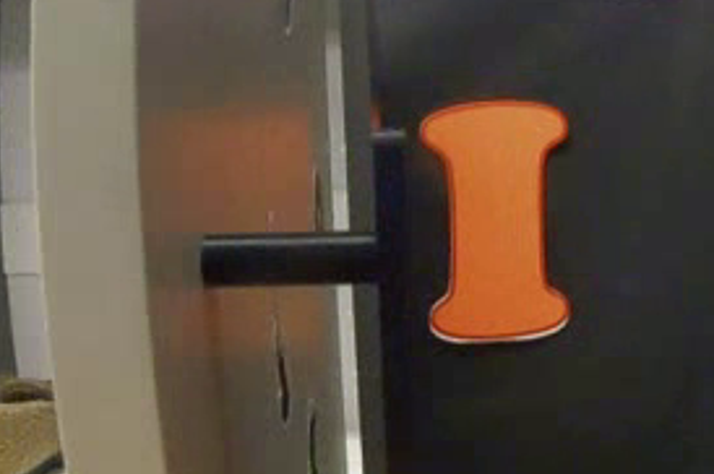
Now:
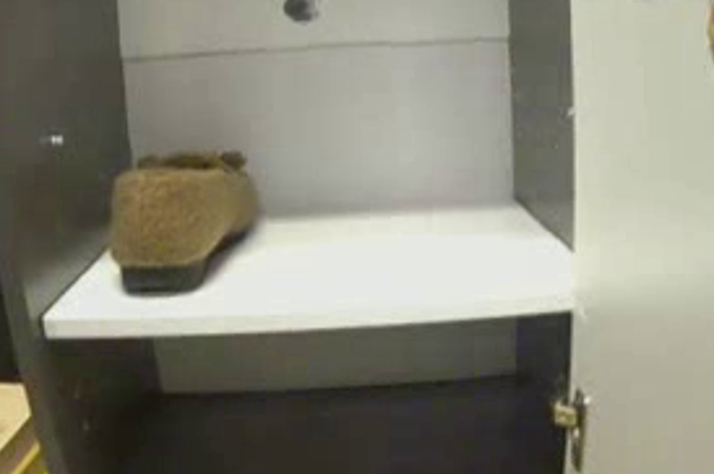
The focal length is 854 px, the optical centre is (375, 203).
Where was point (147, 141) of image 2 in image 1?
[25, 354]
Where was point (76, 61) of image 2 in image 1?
out of view
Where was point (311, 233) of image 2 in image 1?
hidden
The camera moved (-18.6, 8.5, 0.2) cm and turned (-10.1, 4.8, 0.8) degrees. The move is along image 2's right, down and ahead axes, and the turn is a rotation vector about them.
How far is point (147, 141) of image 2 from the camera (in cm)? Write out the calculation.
In image 1: (25, 354)
Lens distortion: too large to triangulate
Depth ~ 72.9 cm
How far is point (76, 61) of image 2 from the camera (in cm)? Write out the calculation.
In image 1: out of view, so can't triangulate
Depth ~ 58.9 cm
